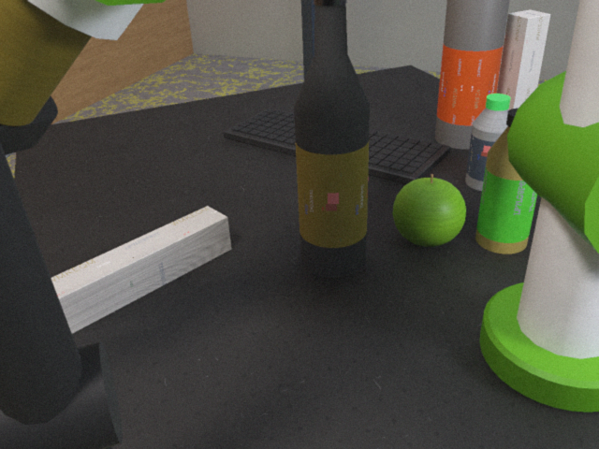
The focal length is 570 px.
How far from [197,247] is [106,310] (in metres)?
0.12

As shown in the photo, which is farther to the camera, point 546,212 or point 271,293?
point 271,293

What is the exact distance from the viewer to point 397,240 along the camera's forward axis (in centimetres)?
69.4

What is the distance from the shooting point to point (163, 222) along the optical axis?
2.478ft

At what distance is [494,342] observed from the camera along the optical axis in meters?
0.49

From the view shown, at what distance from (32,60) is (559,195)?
0.34 metres

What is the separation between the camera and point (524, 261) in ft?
2.12

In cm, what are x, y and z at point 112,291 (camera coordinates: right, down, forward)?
(-19.3, 6.9, 59.1)

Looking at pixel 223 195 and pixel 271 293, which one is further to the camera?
pixel 223 195

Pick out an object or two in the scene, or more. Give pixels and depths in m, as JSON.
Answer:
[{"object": "bottle", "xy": [504, 201], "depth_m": 0.628}, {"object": "box", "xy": [522, 54], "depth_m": 0.868}]

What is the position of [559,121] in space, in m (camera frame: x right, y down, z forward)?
(0.186, -0.074, 0.407)

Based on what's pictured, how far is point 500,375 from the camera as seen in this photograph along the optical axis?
496mm

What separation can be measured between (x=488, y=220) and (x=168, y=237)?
0.36m

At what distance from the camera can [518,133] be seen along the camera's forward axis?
0.45 m

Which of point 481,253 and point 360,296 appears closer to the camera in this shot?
point 360,296

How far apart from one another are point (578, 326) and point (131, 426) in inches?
14.71

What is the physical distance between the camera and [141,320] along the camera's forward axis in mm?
588

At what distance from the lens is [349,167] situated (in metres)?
0.57
